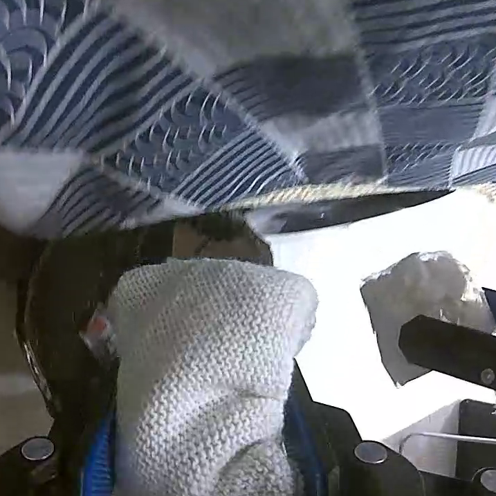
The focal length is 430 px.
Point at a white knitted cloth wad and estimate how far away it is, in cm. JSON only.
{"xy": [211, 335], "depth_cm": 9.2}
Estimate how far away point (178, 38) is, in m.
0.15
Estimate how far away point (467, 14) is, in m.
0.12
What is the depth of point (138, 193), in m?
0.26
